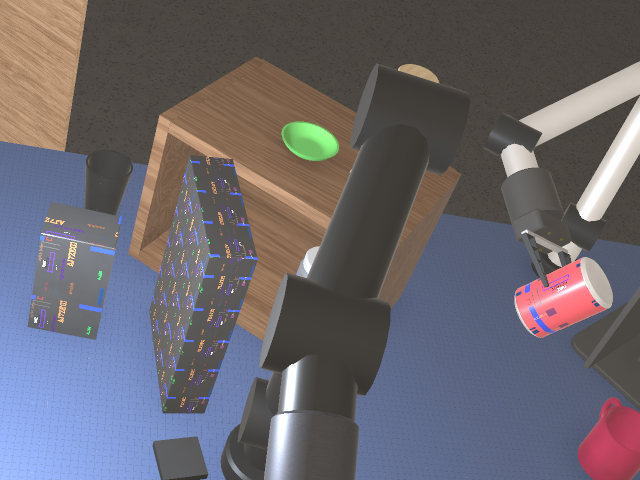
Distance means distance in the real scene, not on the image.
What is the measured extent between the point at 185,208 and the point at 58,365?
266 millimetres

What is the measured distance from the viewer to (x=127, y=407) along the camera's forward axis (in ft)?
3.856

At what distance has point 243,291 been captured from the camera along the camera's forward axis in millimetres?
1060

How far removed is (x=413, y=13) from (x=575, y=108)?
2.646m

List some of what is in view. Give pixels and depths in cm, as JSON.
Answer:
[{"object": "bowl", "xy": [310, 141], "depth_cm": 127.1}, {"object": "can", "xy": [563, 297], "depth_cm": 122.2}]

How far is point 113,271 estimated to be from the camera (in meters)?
1.342

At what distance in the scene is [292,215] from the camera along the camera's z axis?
151.2cm

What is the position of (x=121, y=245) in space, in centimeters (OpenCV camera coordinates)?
(-29.2, 0.8, 138.5)

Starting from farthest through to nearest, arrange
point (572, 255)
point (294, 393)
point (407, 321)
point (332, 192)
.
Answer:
point (572, 255) > point (407, 321) > point (332, 192) > point (294, 393)

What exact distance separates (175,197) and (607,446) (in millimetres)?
700

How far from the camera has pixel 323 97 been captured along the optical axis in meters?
1.372

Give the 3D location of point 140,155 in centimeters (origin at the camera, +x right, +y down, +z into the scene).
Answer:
(-51.4, -24.2, 269.3)

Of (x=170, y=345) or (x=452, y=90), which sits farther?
(x=170, y=345)

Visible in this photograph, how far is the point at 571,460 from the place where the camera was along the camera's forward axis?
1.332 metres

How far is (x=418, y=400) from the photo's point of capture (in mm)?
1331

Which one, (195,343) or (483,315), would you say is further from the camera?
(483,315)

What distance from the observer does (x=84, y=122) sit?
8.955ft

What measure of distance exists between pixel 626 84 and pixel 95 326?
2.814 feet
